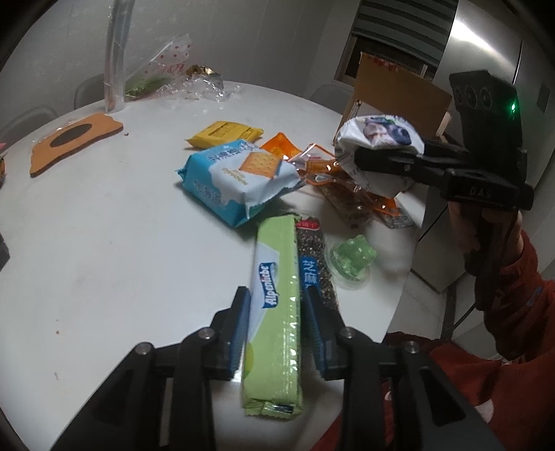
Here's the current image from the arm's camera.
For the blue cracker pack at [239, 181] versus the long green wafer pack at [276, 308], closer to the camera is the long green wafer pack.
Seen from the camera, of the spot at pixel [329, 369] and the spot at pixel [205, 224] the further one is the spot at pixel [205, 224].
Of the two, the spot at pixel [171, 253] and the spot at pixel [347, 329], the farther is the spot at pixel [171, 253].
